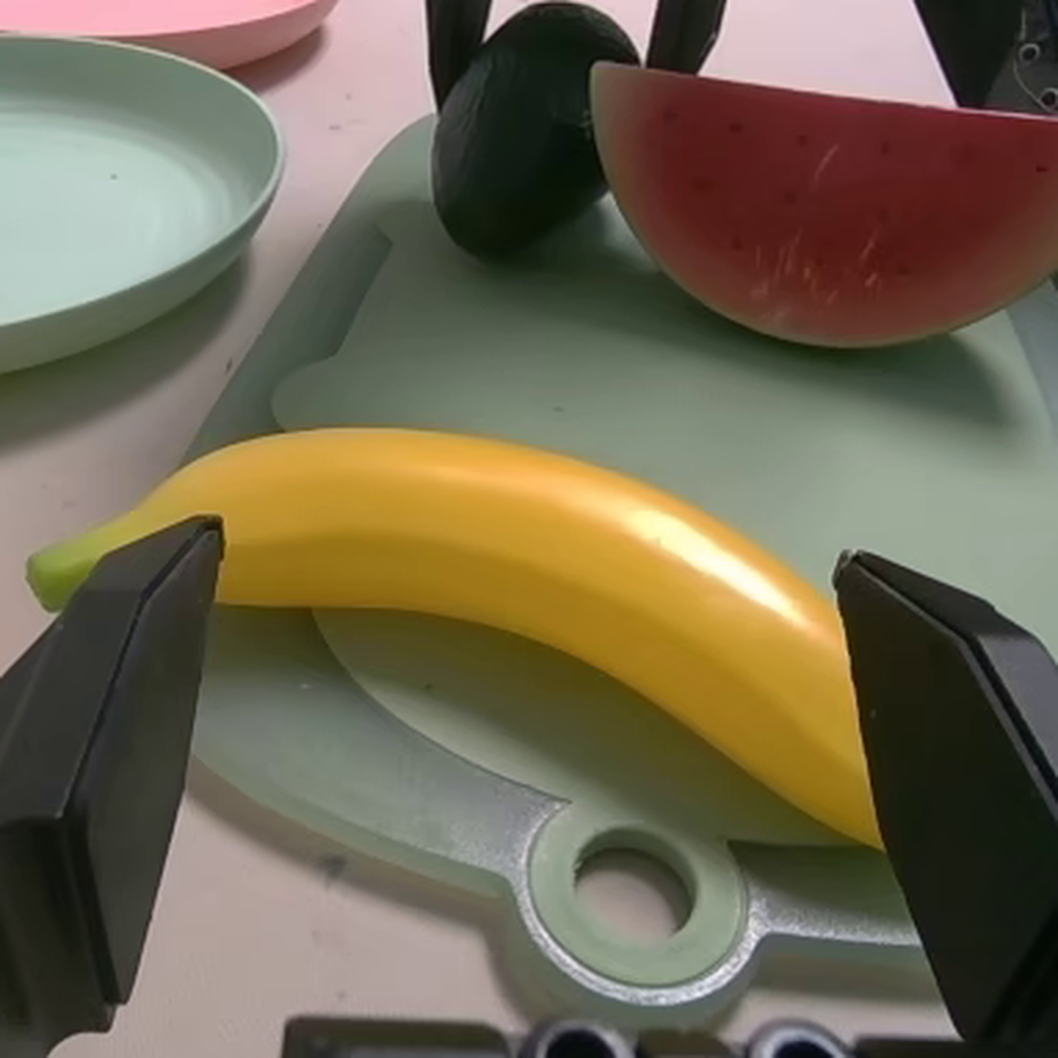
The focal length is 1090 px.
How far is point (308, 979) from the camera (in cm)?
15.9
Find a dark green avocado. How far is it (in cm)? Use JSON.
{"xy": [515, 158], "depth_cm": 29.9}
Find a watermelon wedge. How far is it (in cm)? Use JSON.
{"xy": [821, 219], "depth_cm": 26.5}
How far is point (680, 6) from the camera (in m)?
0.31
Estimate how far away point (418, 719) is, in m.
0.19
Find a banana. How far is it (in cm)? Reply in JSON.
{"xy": [540, 545], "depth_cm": 18.1}
